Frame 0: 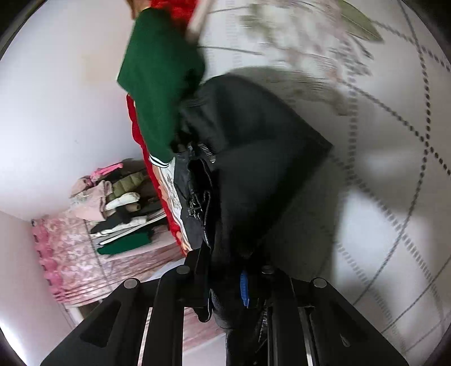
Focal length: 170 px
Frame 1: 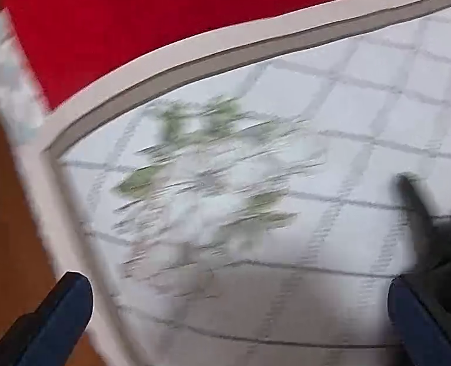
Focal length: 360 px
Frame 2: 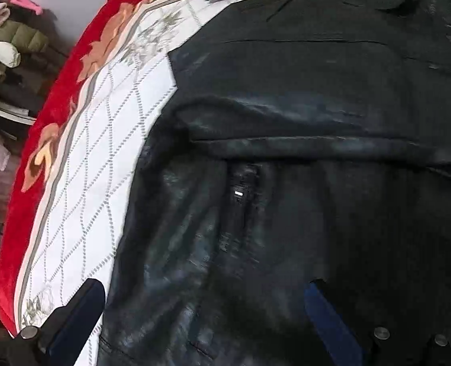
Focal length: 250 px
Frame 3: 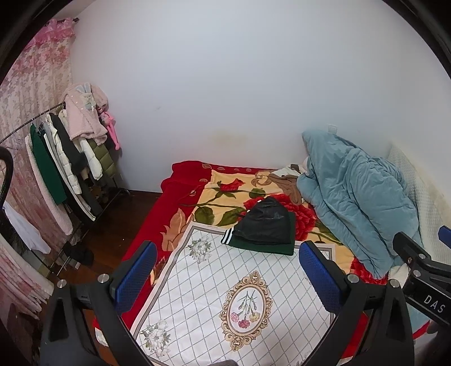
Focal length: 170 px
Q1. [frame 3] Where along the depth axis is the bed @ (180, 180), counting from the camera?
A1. 1.39 m.

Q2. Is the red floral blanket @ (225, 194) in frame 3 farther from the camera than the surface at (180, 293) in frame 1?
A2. Yep.

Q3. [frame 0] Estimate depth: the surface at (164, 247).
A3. 1.76 m.

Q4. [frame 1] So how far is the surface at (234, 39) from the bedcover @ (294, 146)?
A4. 0.12 m.

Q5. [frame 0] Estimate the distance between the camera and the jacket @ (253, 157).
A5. 0.09 m.

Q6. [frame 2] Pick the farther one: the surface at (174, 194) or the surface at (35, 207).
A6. The surface at (35, 207).

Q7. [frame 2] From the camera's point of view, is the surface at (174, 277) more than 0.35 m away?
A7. Nope.

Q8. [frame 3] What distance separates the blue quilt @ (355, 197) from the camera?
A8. 0.88 m.

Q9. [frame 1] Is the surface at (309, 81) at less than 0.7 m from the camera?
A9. Yep.

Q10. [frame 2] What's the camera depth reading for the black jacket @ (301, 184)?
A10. 0.19 m.

